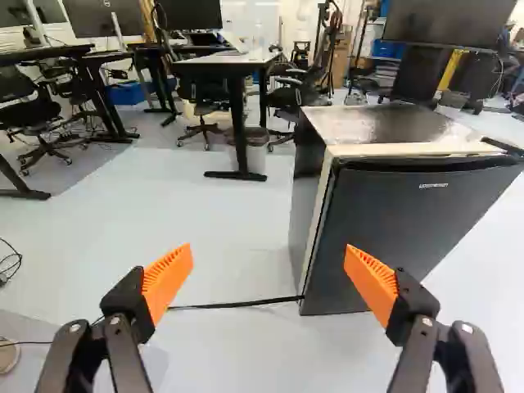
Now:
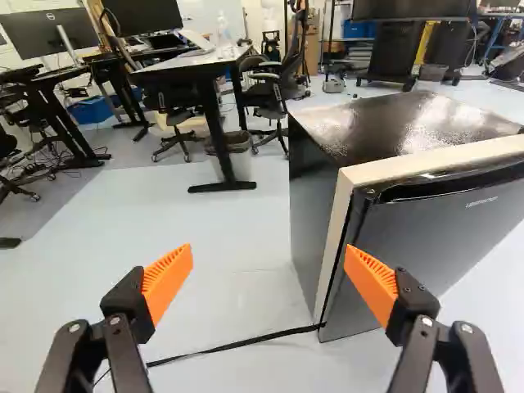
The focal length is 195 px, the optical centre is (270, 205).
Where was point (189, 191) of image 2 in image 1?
[205, 175]
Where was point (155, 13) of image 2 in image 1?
[200, 13]
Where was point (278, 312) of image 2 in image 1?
[268, 286]
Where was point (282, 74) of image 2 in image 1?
[304, 81]
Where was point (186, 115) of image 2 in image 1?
[213, 108]
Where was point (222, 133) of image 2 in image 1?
[243, 128]
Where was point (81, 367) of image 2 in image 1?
on the gripper
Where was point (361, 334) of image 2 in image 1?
[339, 316]
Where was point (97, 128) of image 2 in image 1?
[130, 109]
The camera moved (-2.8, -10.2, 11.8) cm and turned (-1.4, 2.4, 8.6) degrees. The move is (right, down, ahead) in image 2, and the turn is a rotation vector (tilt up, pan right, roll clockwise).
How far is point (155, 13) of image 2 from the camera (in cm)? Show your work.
Match in image 1: (200, 13)
Lens distortion: too large to triangulate
Estimated depth ≈ 157.9 cm
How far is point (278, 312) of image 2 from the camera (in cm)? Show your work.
Match in image 1: (268, 286)
Lens distortion: small
Without the rotation = (268, 286) rotated by (1.4, -2.4, -8.6) degrees = (272, 280)
Disparity in y = 280 − 312 = -32 px
Pixels from centre = 280 − 205 = 75 px
Depth = (focal length × move down − pixels from centre × move ahead) ÷ disparity = (195 × (-10.2) − 75 × 11.8) ÷ (-32) = (-1989 − 885) ÷ (-32) = -2874 ÷ (-32) = 89.8 cm
